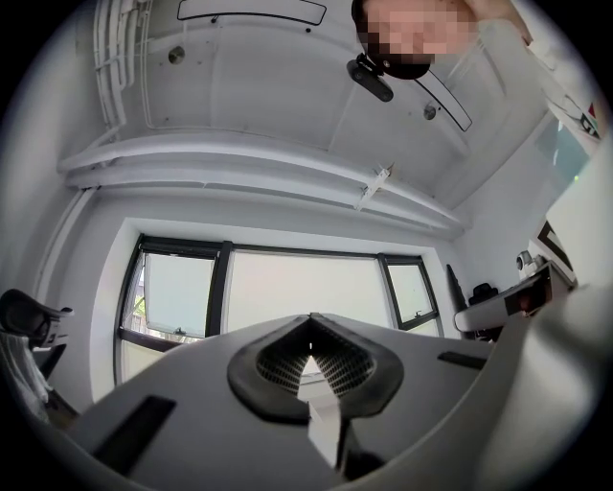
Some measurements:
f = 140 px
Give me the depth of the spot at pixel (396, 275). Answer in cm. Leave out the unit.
165
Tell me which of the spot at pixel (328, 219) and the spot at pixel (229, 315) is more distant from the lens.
spot at pixel (328, 219)
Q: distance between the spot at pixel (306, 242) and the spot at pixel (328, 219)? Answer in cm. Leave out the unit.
29
